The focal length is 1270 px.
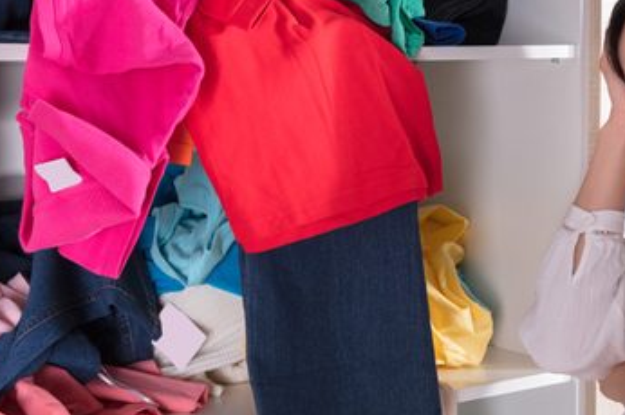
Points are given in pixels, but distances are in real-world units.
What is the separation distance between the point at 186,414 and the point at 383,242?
1.24 ft

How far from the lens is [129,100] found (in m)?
1.60

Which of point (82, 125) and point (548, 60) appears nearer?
point (82, 125)

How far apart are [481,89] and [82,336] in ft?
2.61

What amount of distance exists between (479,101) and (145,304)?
2.21 feet

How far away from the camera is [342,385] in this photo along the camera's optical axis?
1.81 m

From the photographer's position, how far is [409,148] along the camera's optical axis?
1777 millimetres

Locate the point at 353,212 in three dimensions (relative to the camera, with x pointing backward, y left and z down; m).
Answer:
(-1.75, -0.06, 0.01)

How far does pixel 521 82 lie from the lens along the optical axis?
2.07m

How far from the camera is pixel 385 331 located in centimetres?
183

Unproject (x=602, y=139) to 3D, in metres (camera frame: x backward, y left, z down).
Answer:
(-1.70, -0.39, -0.09)

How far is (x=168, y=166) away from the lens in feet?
6.55

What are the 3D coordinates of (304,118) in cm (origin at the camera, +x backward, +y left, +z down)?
(-171, 1, -12)

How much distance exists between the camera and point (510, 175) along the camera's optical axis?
6.88ft

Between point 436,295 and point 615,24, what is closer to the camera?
point 615,24

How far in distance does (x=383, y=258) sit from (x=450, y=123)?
0.47m

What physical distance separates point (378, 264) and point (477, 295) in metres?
0.40

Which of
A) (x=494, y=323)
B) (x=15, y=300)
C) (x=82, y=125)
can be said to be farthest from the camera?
(x=494, y=323)

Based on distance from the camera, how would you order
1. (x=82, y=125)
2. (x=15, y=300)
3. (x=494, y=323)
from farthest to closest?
(x=494, y=323) → (x=15, y=300) → (x=82, y=125)

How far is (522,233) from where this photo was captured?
6.84 ft

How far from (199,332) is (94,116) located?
1.55ft

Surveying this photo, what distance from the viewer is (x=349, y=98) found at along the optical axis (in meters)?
1.74
